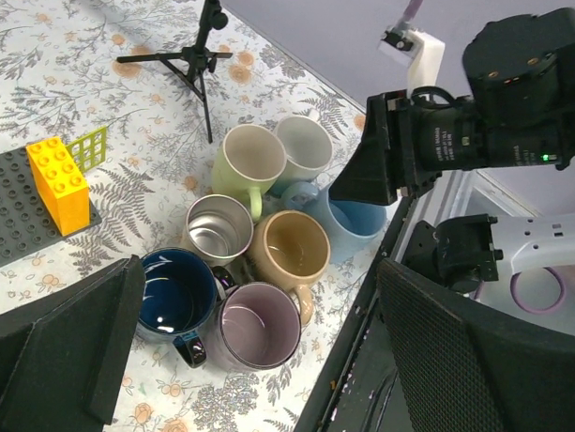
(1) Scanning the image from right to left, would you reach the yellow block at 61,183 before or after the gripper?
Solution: After.
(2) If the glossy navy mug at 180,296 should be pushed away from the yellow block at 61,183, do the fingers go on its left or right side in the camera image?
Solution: Left.
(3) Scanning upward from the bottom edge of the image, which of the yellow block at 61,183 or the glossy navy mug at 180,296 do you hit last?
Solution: The yellow block.
